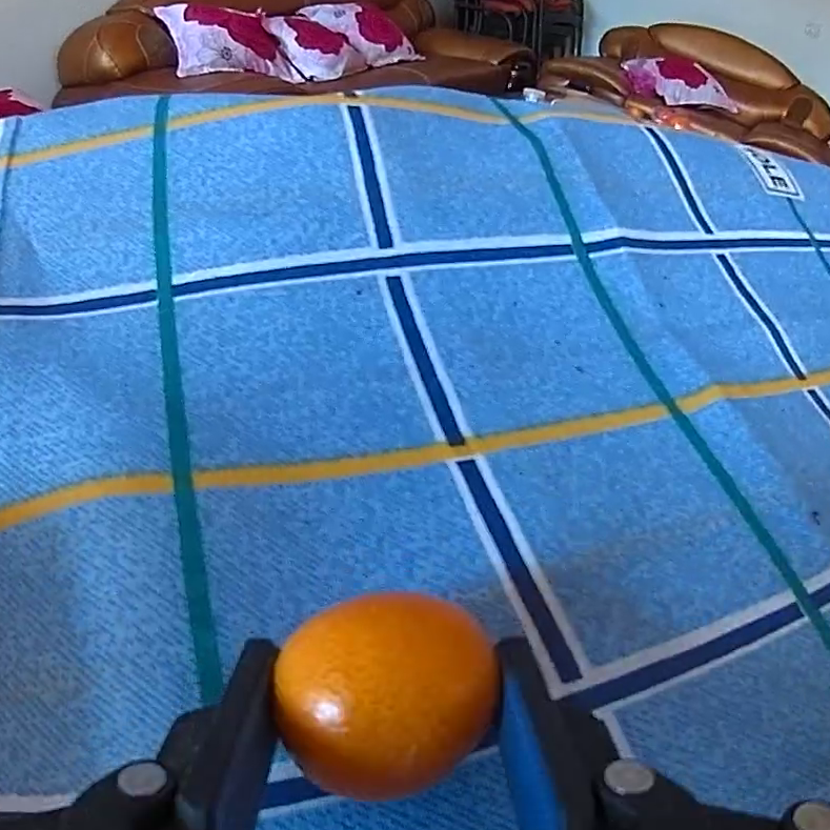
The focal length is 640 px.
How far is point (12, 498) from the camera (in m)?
0.154
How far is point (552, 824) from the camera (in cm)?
7.2
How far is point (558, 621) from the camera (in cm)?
14.7
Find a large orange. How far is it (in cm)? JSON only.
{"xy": [389, 679], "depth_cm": 9.6}
